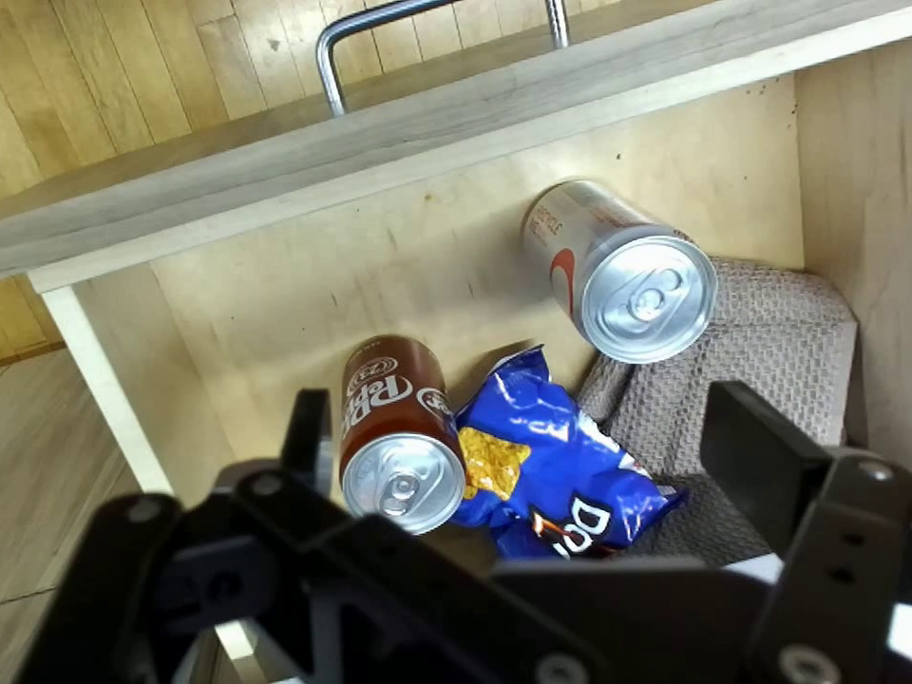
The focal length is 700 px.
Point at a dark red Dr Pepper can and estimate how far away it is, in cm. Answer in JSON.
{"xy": [390, 408], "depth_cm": 30.9}
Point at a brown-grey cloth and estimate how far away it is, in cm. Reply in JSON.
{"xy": [772, 352], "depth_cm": 35.1}
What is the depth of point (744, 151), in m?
0.356
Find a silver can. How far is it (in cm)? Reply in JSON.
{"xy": [620, 270], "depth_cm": 27.4}
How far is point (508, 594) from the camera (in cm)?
8.4
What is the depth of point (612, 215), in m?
0.293
